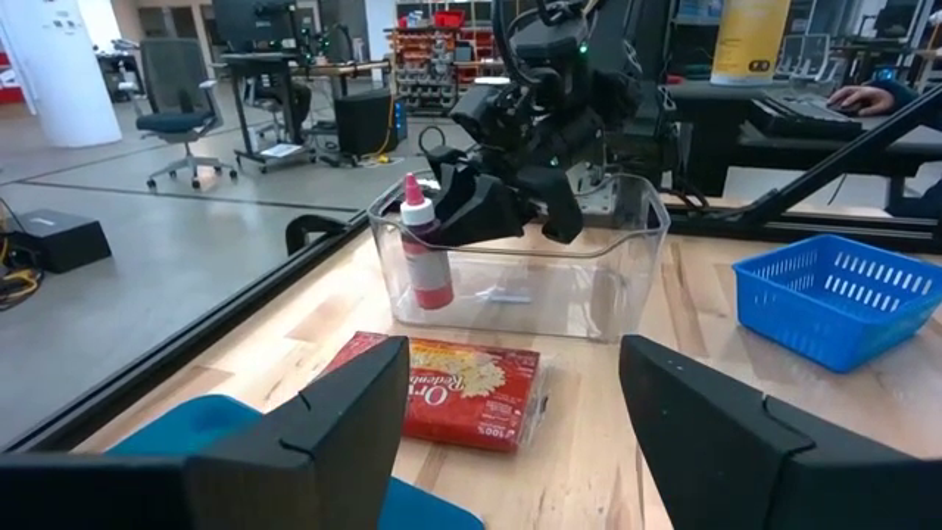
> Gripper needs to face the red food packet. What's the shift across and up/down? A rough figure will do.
10 mm left, 133 mm down
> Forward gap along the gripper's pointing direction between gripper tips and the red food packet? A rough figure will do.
190 mm
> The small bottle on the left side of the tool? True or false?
true
